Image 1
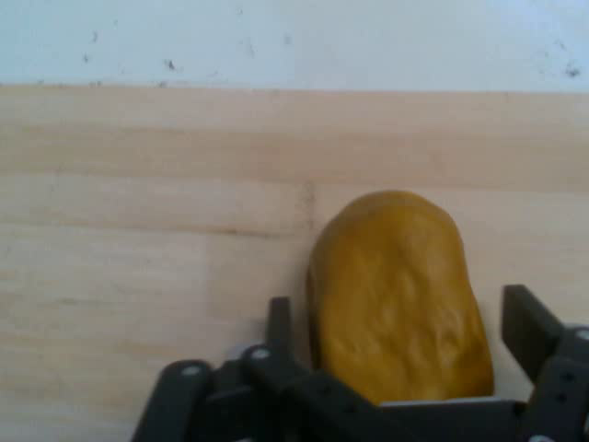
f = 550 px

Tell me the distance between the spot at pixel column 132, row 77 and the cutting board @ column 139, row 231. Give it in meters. 0.084
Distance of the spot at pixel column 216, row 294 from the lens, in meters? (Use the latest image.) 0.217
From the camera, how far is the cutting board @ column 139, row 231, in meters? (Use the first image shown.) 0.229
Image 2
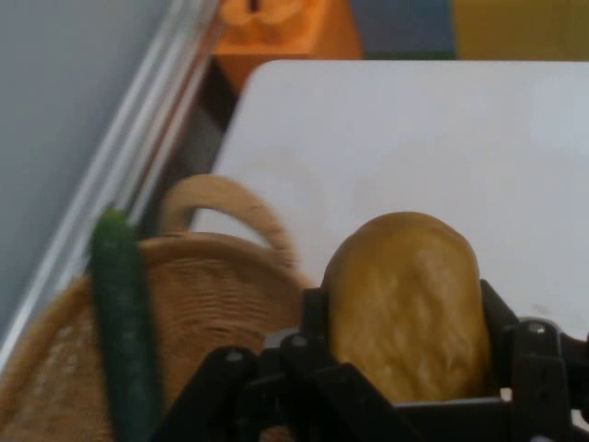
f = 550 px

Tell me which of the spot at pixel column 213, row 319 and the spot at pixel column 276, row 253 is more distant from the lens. spot at pixel column 213, row 319
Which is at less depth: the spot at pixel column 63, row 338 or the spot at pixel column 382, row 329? spot at pixel column 382, row 329
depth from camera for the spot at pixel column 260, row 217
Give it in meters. 0.355
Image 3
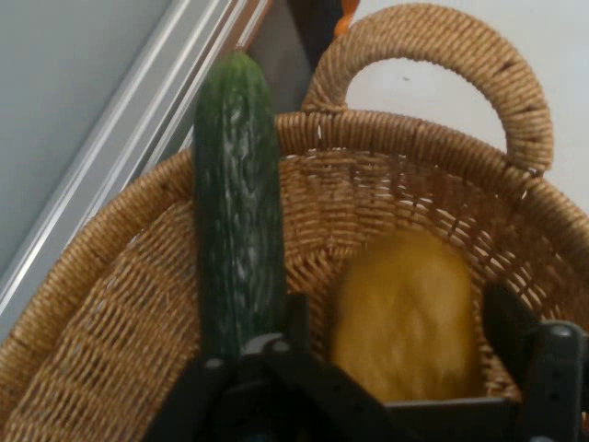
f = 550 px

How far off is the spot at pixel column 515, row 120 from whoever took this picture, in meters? 0.212
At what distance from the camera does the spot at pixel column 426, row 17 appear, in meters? 0.217
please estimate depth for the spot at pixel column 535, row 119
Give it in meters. 0.209
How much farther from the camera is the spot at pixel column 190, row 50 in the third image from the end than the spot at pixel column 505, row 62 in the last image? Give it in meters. 0.062
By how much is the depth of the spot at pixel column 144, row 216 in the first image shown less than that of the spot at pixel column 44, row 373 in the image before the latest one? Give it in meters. 0.182
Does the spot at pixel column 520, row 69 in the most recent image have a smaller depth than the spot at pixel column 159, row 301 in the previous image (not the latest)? Yes.
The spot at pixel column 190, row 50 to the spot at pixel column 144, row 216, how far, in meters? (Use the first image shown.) 0.091
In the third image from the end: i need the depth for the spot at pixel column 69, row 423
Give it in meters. 0.205
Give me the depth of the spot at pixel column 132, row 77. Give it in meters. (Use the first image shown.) 0.268
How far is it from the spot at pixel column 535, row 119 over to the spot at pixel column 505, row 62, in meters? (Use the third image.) 0.024
